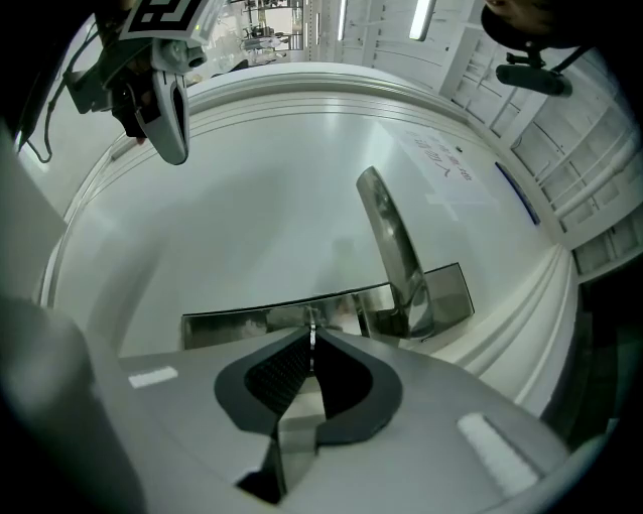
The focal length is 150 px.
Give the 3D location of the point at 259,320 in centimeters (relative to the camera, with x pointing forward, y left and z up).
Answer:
(13.1, 5.8, -6.1)

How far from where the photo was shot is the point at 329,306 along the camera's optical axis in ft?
0.44

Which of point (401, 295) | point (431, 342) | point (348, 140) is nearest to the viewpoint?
point (401, 295)

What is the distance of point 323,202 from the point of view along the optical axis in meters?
0.19

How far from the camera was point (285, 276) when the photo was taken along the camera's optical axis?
15.2 centimetres

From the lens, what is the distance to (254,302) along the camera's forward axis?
14.0 cm

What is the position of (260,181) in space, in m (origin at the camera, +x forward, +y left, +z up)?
(0.199, 0.089, 0.110)

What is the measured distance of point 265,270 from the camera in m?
0.15

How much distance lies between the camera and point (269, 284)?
5.82 inches

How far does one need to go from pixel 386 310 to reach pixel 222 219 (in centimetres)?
21.2

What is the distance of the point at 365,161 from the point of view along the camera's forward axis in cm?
22.7

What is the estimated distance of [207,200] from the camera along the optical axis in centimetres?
18.5

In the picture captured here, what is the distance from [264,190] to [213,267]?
12.0 centimetres

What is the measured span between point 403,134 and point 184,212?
489mm

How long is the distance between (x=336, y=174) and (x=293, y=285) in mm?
171

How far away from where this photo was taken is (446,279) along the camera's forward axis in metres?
0.16

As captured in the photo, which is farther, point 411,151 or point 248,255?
point 411,151

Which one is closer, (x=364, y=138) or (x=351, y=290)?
(x=351, y=290)

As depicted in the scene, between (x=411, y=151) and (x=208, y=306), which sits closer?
(x=208, y=306)

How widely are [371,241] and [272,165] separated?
0.626 feet

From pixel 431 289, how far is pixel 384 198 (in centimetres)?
12.2

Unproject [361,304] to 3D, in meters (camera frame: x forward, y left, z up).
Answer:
(0.132, -0.036, -0.044)

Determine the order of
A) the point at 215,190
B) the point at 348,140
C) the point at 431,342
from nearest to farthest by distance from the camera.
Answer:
the point at 431,342 < the point at 215,190 < the point at 348,140
